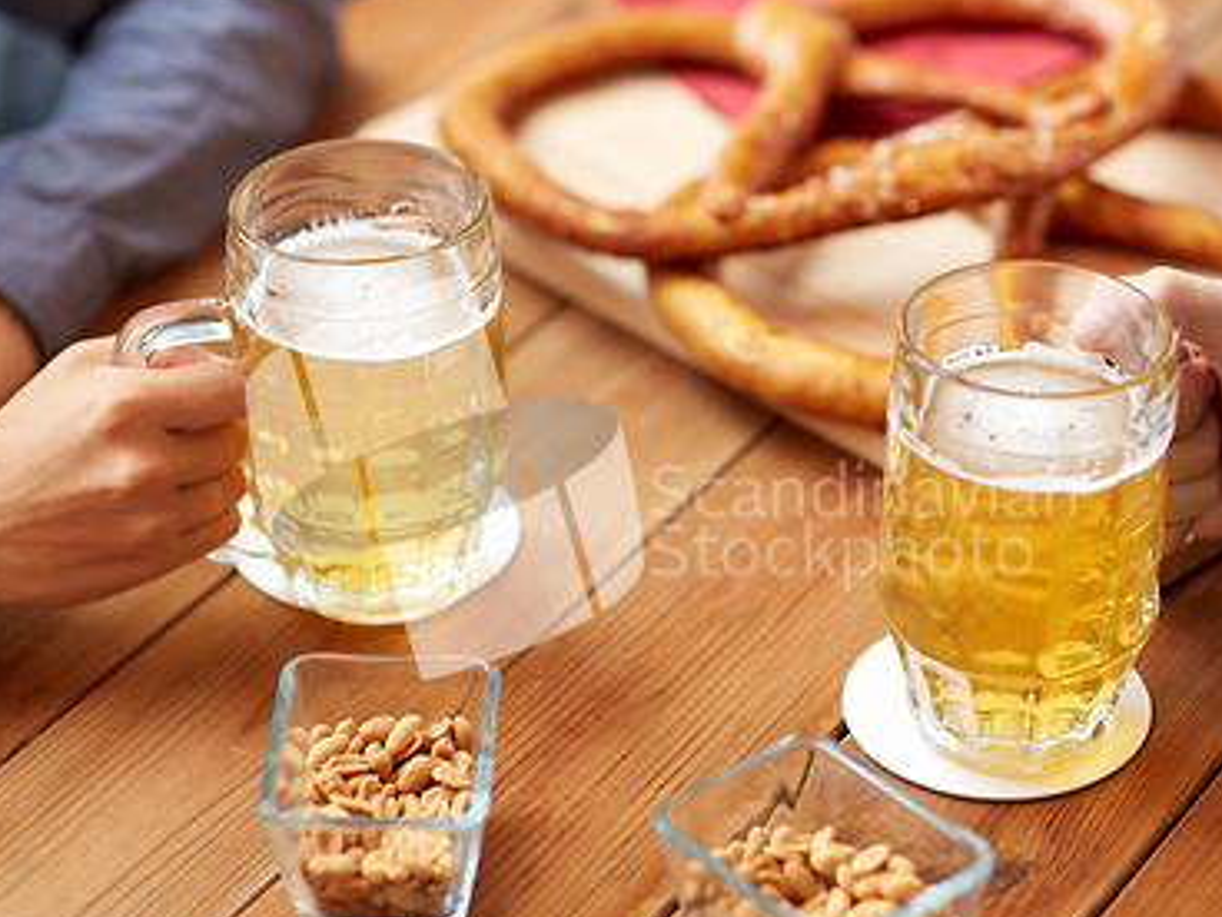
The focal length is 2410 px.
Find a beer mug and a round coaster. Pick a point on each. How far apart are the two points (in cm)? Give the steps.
Beer mug: pixel (1027, 503), depth ≈ 66.0 cm
Round coaster: pixel (948, 775), depth ≈ 72.7 cm
Offset across the image ≈ 8.4 cm
Depth offset = 72.7 - 66.0 = 6.7 cm
Straight-line distance = √(offset across the image² + depth offset²) = √(8.4² + 6.7²) = 10.7 cm
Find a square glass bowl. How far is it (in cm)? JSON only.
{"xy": [380, 789], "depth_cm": 69.4}
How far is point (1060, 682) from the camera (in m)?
0.701
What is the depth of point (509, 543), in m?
0.828
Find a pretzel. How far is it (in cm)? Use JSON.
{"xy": [1134, 224], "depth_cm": 94.8}
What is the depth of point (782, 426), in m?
0.887
